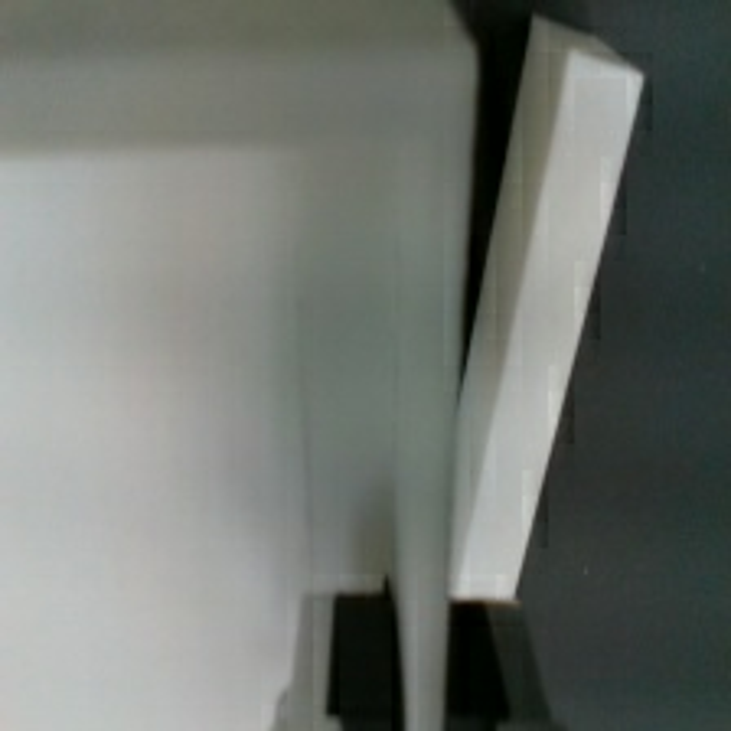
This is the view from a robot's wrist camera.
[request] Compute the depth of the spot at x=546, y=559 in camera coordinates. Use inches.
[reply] 8.5 in
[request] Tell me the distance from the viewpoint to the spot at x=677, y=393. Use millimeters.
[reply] 196 mm
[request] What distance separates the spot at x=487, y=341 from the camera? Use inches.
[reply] 6.6 in
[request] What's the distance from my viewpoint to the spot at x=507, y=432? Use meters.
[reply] 0.162 m
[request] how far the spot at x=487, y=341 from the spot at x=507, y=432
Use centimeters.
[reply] 1.8 cm
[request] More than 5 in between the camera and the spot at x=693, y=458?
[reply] yes
